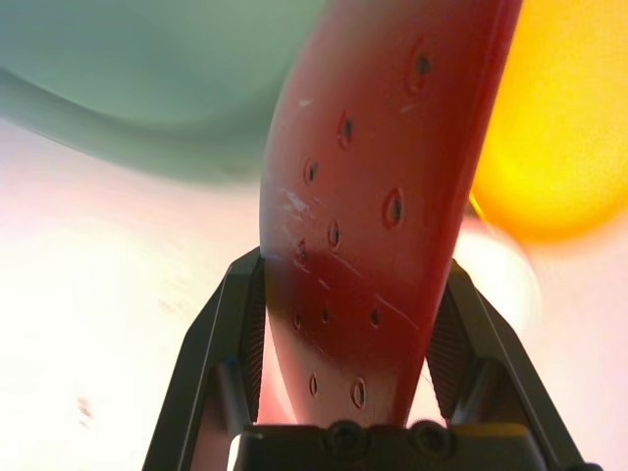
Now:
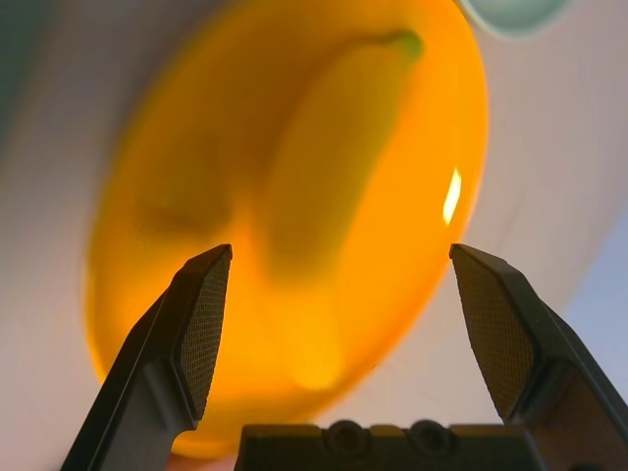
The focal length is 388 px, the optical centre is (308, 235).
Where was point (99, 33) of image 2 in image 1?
out of view
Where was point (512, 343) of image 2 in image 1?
on the gripper
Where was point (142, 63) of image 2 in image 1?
out of view
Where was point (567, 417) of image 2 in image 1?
on the gripper
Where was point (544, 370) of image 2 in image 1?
on the gripper
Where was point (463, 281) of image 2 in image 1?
on the gripper
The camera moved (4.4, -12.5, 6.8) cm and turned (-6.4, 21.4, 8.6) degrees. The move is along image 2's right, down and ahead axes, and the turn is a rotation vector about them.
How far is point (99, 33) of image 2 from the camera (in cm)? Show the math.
Match in image 1: out of view, so can't triangulate
Depth ≈ 9.4 cm
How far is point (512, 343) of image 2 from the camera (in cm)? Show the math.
Match in image 1: it moves with the camera, so can't triangulate
Depth ≈ 8.9 cm
